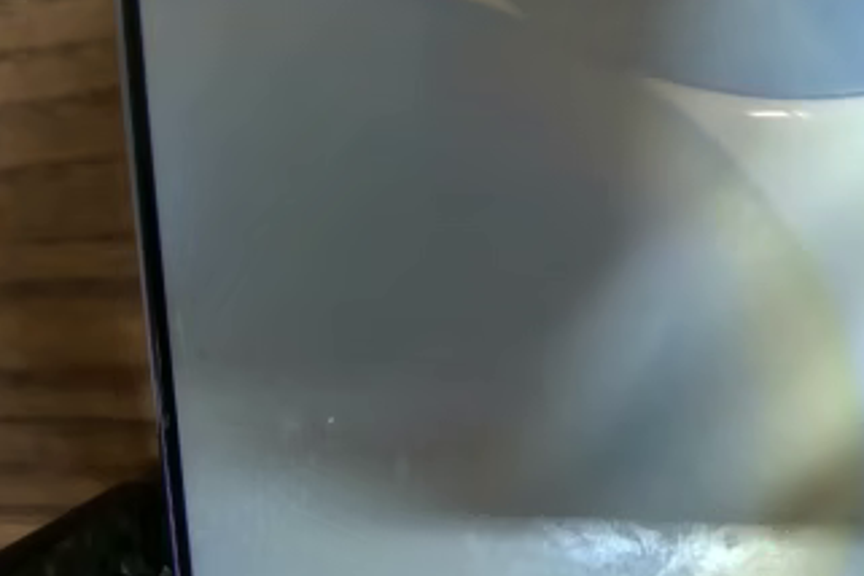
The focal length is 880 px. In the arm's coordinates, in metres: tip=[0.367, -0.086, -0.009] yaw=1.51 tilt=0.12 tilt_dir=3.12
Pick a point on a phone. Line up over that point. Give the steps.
Phone: at (601, 33)
Going straight down, the gripper lands at: (537, 529)
Offset right in the picture ~ 0.005 m
Offset up in the picture ~ 0.054 m
Picture right, in the arm's axes = (cos(yaw), sin(yaw)) = (cos(1.51), sin(1.51)) = (0.061, 0.998)
Picture up, in the arm's axes = (-sin(yaw), cos(yaw)) = (-0.998, 0.061)
Move = offset right * picture right + offset up * picture up = 0.005 * (0.061, 0.998) + 0.054 * (-0.998, 0.061) = (-0.054, 0.008) m
New position = tip + move = (0.367, -0.086) + (-0.054, 0.008) = (0.313, -0.078) m
Length of the move = sqrt((-0.054)**2 + 0.008**2) = 0.055 m
Already lined up (within 0.02 m)? 0.055 >= 0.02, so no
